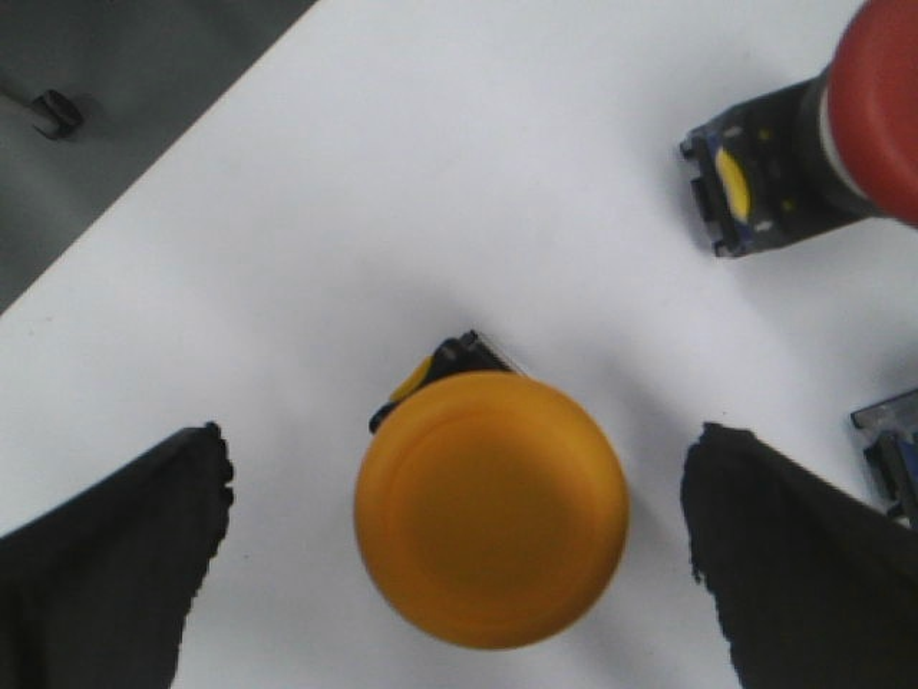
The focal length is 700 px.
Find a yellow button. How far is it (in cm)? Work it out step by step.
Pixel: (492, 498)
Endpoints: (368, 449), (612, 571)
Apparent size = √((612 − 368)² + (571 − 449)²) = 273 px
Real size ≈ 3.8 cm
Depth = focal length × real size / apparent size = 700 × 3.8 / 273 = 9.7 cm
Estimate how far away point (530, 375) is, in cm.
17.2
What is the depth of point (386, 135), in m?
0.172
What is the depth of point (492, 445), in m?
0.097
